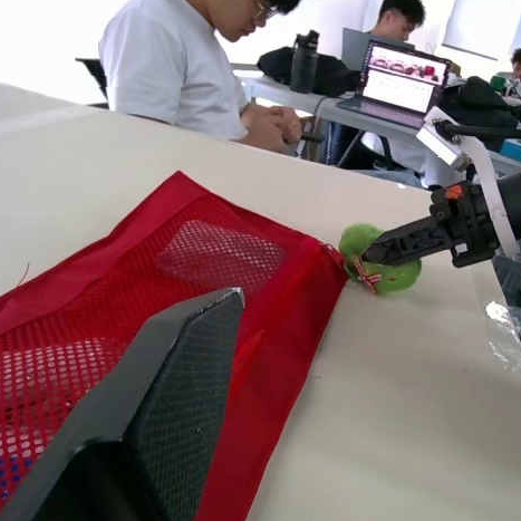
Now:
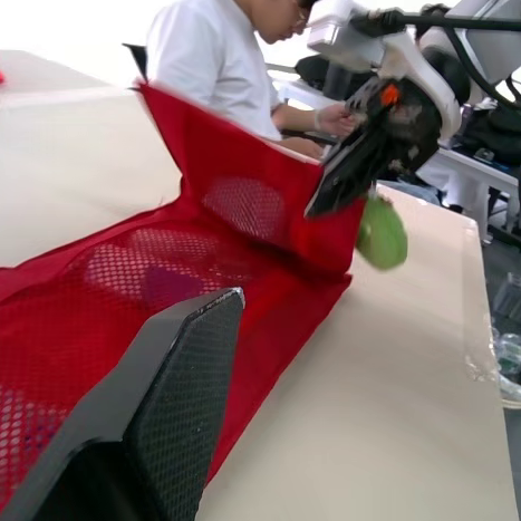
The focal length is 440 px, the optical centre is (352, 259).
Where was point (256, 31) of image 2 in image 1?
[215, 31]
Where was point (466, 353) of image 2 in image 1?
[492, 343]
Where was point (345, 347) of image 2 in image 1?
[371, 357]
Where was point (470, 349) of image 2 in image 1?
[494, 338]
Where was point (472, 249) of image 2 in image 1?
hidden
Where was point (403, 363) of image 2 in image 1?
[432, 364]
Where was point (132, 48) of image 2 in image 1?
[86, 62]
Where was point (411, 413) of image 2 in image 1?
[452, 418]
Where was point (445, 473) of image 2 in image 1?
[501, 478]
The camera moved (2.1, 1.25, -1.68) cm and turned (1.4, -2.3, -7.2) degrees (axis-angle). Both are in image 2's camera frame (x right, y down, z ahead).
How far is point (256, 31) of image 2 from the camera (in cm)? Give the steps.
In image 1: (215, 31)
Lens distortion: small
With the camera's turn undone = (215, 31) rotated by (-1.4, 2.3, 7.2) degrees = (264, 33)
Shift in x = 264 - 256 = 8 px, too small to triangulate
Depth ≈ 99.4 cm
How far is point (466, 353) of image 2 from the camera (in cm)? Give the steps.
In image 1: (492, 343)
Lens distortion: small
With the camera's turn undone = (492, 343) rotated by (-1.4, 2.3, 7.2) degrees = (500, 374)
Shift in x = 500 - 466 = 34 px
Pixels from centre = 500 - 352 = 148 px
Depth = (focal length · move right - pixels from centre · move ahead) / shift = (440 · 2.1 - 148 · (-1.68)) / 34 = (924 - (-248.64)) / 34 = 1172.64 / 34 = 34.5 cm
